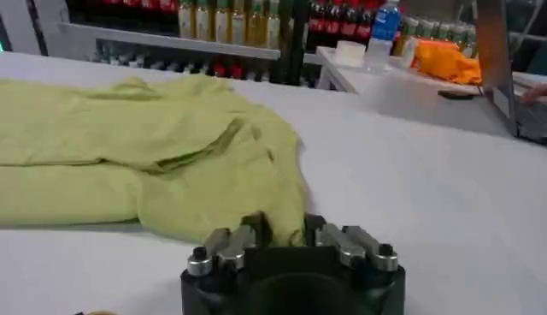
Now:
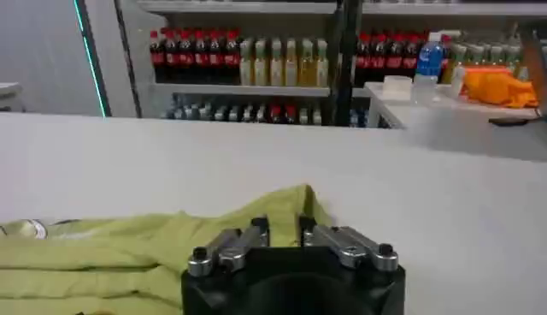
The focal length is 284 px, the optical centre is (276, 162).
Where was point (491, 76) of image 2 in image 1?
[442, 49]
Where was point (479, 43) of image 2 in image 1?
[429, 19]
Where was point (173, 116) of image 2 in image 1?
hidden
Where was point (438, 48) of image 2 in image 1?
[395, 10]
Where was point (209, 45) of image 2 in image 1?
out of view
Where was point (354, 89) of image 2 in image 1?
[305, 54]
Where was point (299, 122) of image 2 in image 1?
hidden
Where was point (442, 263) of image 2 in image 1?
[402, 247]
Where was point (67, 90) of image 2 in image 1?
out of view
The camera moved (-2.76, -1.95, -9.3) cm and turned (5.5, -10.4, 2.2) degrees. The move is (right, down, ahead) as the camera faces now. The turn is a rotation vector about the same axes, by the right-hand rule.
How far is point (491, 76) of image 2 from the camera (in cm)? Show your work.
In image 1: (442, 49)
Lens distortion: small
With the camera's turn undone = (442, 49) rotated by (-5.5, 10.4, -2.2) degrees = (507, 59)
Disparity in y = 59 - 76 = -17 px
Pixels from centre = 59 - 162 = -103 px
Depth = (focal length * move down - pixels from centre * move ahead) / disparity = (284 * (-1.95) - (-103) * (-9.3)) / (-17) = (-553.8 - 957.9) / (-17) = -1511.7 / (-17) = 88.9 cm
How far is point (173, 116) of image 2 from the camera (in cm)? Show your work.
In image 1: hidden, so can't triangulate
Depth by eye ~ 151.0 cm
